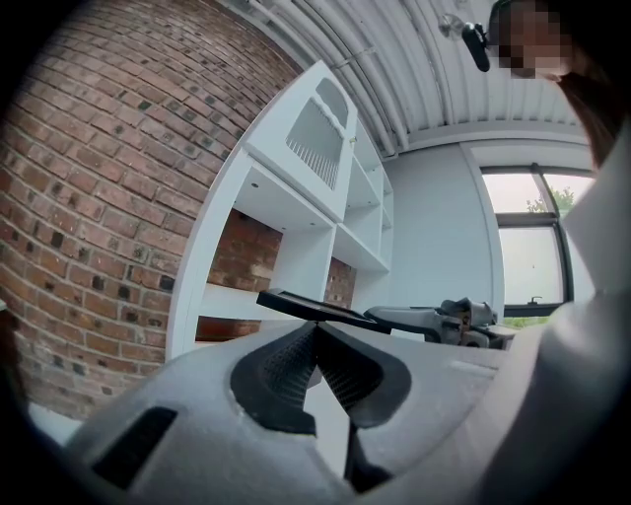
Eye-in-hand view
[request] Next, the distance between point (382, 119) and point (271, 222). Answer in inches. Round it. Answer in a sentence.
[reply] The real-world distance between point (382, 119) and point (271, 222) is approximately 71 inches.
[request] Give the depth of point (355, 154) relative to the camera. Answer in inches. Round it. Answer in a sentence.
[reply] Point (355, 154) lies at roughly 32 inches from the camera.
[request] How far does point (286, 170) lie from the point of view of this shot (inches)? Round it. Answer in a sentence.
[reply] The distance between the lens and point (286, 170) is 10 inches.
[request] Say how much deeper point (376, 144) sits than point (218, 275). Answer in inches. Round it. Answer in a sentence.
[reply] With point (218, 275) set to zero depth, point (376, 144) sits at 34 inches.
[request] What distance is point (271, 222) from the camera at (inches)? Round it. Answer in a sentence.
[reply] The estimated depth of point (271, 222) from the camera is 18 inches.
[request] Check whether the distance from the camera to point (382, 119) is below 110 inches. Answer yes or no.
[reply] yes
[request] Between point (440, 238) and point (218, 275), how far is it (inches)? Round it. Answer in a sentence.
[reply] The distance from point (218, 275) to point (440, 238) is 58 inches.
